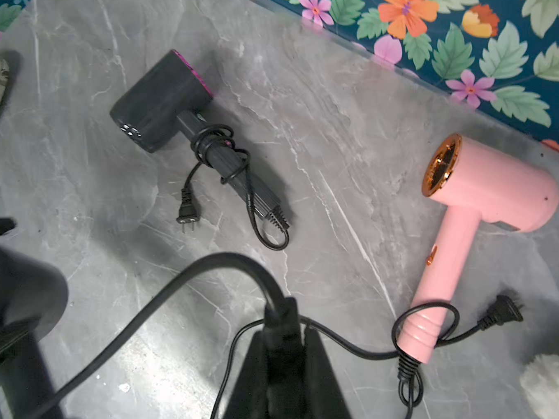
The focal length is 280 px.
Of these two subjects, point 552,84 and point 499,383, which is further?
point 499,383

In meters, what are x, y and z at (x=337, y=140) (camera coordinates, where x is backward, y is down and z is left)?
(-0.377, -0.090, -0.080)

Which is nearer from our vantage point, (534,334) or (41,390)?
(41,390)

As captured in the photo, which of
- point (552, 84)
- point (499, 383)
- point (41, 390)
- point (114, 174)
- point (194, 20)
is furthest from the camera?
point (194, 20)

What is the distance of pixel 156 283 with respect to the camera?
1.196 feet

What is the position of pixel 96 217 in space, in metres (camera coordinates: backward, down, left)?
(-0.383, 0.009, 0.253)

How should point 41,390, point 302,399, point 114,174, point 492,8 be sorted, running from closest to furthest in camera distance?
point 302,399
point 41,390
point 492,8
point 114,174

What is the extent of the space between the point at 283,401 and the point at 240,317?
0.297 meters

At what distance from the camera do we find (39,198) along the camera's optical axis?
0.393 meters

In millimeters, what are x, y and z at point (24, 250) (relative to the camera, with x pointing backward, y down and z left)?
(-383, 51, 351)

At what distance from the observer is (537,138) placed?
357mm

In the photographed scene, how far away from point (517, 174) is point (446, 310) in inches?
6.02

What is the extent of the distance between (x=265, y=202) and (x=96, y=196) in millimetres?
248

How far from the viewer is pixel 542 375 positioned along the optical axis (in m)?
0.274

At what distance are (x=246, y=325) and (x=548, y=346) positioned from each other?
0.346m

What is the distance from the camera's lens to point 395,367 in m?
0.336

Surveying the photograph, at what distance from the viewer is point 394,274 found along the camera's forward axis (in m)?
0.350

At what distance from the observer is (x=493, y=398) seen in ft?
1.068

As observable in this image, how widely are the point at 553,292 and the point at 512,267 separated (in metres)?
0.049

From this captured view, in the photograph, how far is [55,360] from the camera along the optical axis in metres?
0.360

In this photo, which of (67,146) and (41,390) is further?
(67,146)

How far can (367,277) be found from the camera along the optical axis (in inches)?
13.82

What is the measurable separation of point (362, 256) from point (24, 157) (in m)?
0.502
